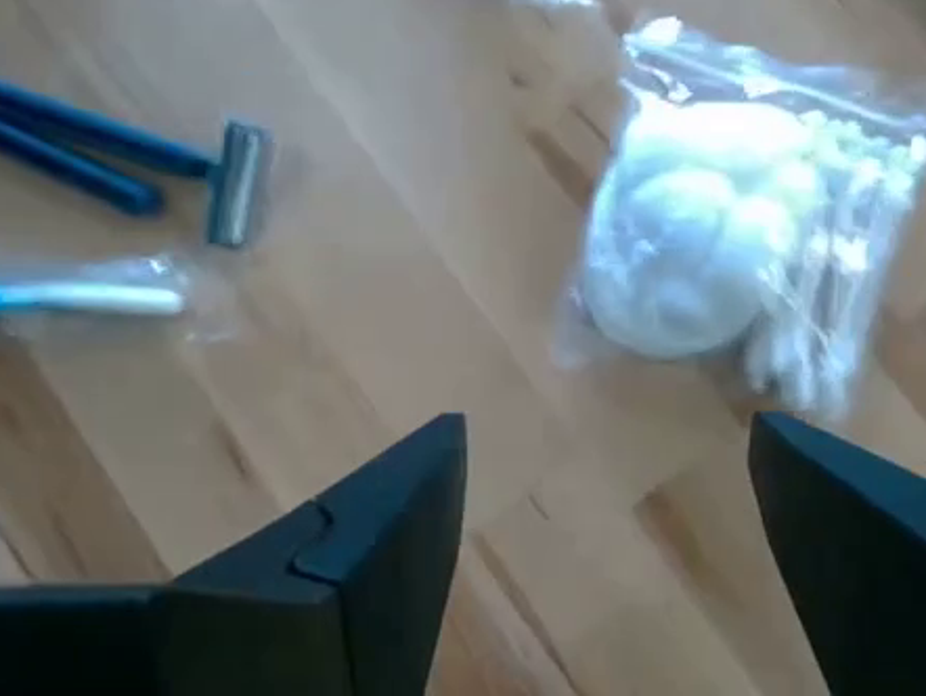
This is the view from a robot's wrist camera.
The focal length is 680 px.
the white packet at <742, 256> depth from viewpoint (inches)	7.2
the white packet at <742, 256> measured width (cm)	8.5
